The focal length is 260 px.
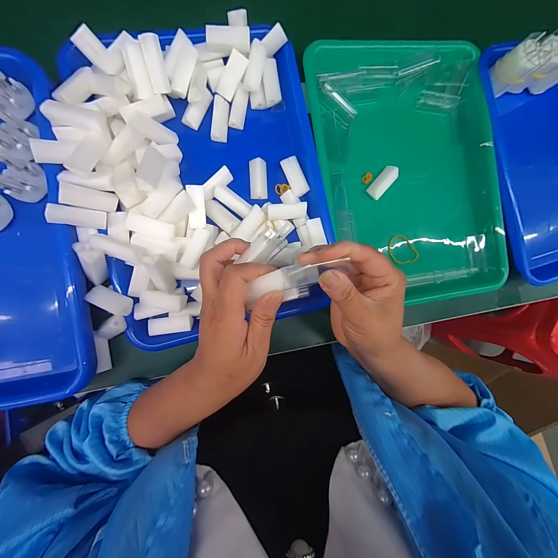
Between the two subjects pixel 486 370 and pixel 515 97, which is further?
pixel 486 370

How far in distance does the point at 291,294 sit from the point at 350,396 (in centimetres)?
12.3

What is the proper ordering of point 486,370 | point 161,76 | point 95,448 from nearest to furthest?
point 95,448 → point 161,76 → point 486,370

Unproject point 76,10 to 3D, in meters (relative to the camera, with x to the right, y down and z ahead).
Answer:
(-0.905, -1.201, 1.147)

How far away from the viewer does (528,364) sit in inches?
37.97

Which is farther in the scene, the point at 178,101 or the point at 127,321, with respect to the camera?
the point at 178,101

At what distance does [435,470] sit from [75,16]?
6.336 ft

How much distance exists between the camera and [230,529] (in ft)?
0.53

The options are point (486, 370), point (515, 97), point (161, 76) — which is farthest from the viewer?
point (486, 370)

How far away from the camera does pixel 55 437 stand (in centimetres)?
25.6

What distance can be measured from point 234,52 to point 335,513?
1.419 feet

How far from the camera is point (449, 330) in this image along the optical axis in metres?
1.04

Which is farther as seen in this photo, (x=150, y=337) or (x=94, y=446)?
(x=150, y=337)

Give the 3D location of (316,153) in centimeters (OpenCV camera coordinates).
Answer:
(4.5, -15.0, 30.6)

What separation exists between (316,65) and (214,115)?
137 millimetres

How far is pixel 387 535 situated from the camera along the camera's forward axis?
16.0 cm

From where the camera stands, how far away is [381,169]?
347mm

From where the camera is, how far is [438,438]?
23.1 cm

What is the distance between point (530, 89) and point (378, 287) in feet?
1.40

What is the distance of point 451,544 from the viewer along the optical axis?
0.15m

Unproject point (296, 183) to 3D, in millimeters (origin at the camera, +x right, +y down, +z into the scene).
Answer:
(21, -116, 311)

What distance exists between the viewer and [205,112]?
303mm

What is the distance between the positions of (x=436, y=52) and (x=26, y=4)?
1.68 meters
